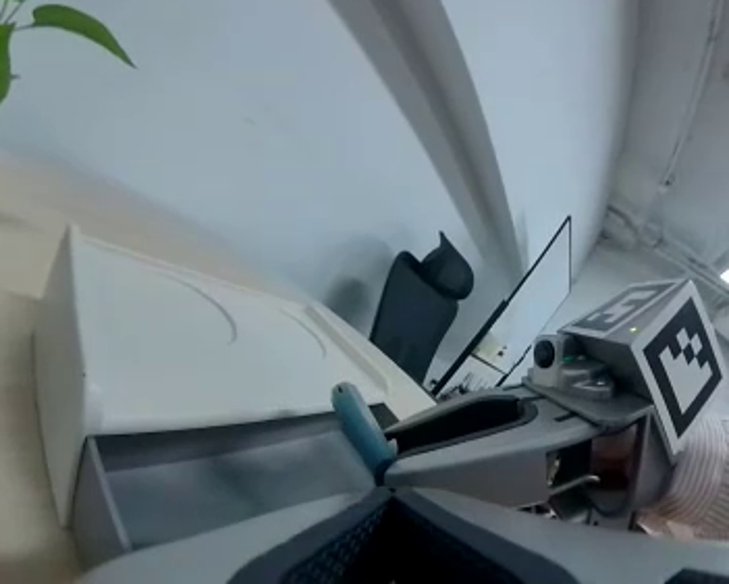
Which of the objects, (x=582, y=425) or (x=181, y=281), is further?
(x=181, y=281)

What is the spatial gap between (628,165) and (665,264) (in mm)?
1679

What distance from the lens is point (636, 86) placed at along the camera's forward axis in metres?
1.658

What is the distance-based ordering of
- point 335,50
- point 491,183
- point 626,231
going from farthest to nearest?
point 626,231
point 491,183
point 335,50

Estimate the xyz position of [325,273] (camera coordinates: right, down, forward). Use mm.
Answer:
(-138, -66, 1098)

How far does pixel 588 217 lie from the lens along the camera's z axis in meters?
2.557

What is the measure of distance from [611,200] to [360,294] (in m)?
3.356

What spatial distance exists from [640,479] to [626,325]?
3.00 inches

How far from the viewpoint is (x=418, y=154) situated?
1052 millimetres

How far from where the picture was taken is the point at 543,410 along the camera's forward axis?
145 millimetres

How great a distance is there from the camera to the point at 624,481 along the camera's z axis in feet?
0.358

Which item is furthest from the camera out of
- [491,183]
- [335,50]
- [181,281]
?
[491,183]

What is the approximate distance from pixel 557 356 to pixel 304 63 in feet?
2.598

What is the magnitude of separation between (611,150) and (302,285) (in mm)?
2691

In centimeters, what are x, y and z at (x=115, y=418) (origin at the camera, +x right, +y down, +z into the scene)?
(-9.1, 4.3, 9.2)

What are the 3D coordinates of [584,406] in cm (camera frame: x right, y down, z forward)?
(10.9, 5.5, 12.6)

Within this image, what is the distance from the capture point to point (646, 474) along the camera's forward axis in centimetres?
9.6

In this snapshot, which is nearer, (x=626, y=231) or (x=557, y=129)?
(x=557, y=129)

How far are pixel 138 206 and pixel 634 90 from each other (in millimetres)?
3054

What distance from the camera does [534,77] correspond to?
95.1 centimetres

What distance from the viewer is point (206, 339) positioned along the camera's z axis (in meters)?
0.179

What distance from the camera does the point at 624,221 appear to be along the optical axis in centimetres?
296.1

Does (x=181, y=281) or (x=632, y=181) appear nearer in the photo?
(x=181, y=281)
